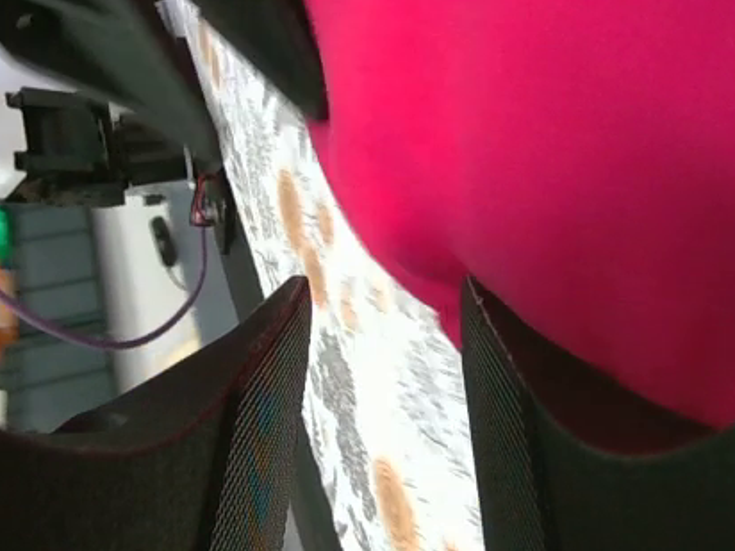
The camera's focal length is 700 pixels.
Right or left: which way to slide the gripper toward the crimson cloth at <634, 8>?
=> right
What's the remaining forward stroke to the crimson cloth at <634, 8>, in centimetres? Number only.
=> 0.7
